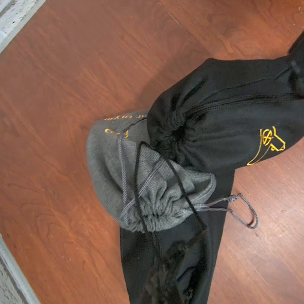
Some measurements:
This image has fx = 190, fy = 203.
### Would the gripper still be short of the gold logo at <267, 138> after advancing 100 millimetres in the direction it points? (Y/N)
Y

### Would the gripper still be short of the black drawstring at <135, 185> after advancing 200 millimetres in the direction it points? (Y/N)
N

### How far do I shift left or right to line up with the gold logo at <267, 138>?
Right 12.3 centimetres

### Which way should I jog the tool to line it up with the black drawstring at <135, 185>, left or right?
Left

